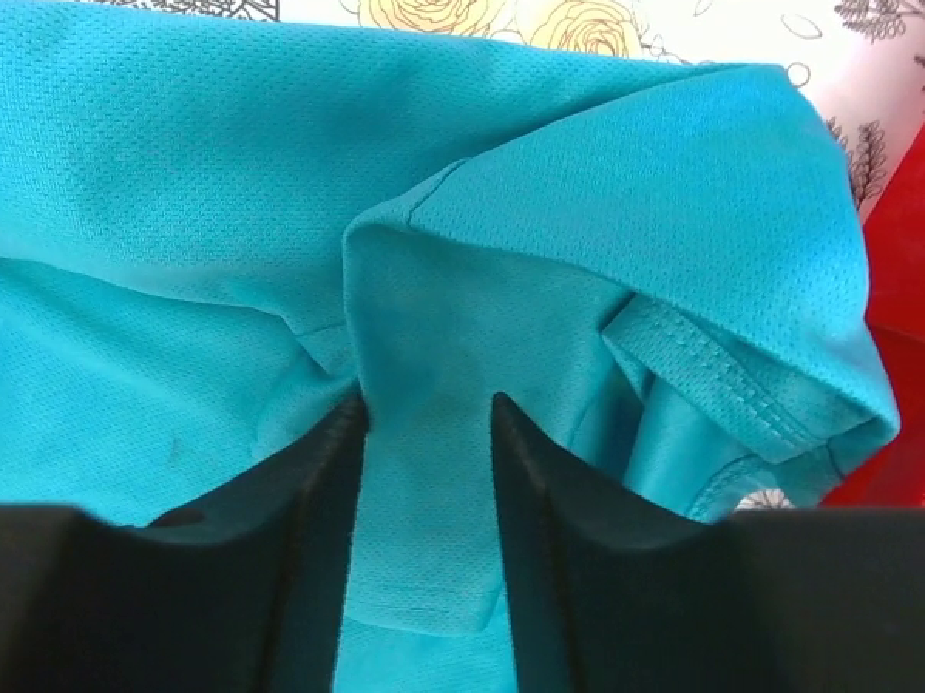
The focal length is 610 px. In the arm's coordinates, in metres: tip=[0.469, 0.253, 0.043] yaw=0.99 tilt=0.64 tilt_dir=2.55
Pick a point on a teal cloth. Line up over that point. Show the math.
Teal cloth: at (209, 223)
Going straight down, the gripper lands at: (425, 402)
Offset right in the image ~ -0.047 m
Offset up in the image ~ 0.046 m
Image right, in the arm's axes = (cos(yaw), sin(yaw)) = (cos(0.99), sin(0.99)) = (0.549, 0.836)
Image up, in the arm's axes = (-sin(yaw), cos(yaw)) = (-0.836, 0.549)
Move = offset right * image right + offset up * image up = -0.047 * (0.549, 0.836) + 0.046 * (-0.836, 0.549) = (-0.064, -0.014) m
New position = tip + move = (0.469, 0.253) + (-0.064, -0.014) = (0.405, 0.239) m
Distance to move = sqrt((-0.064)**2 + (-0.014)**2) = 0.066 m
Lined up before the move (within 0.02 m)? 0.066 >= 0.02, so no
